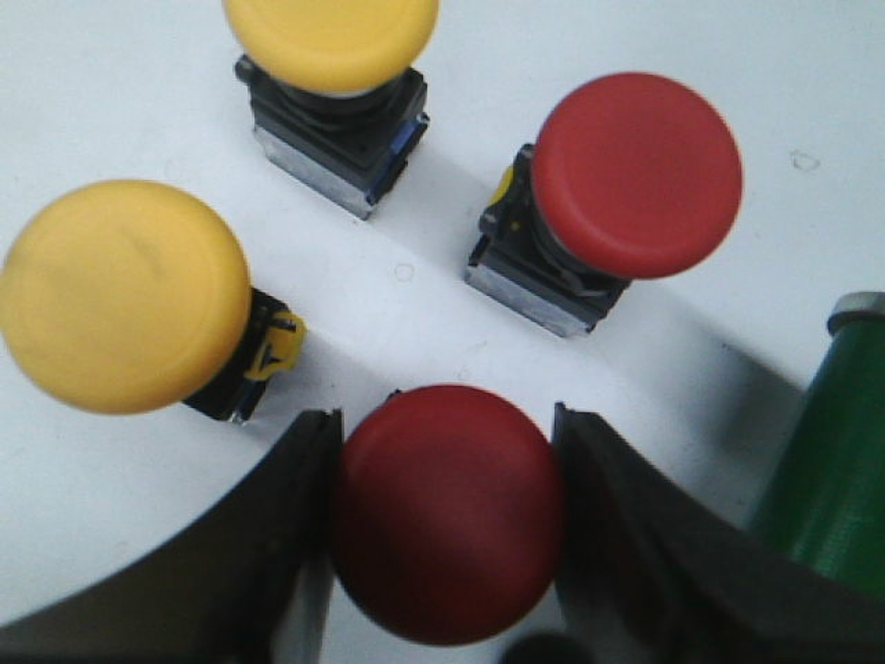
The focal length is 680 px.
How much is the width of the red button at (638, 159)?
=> Approx. 1.5 inches.
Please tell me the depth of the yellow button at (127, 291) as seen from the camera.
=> Approx. 4.3 inches.
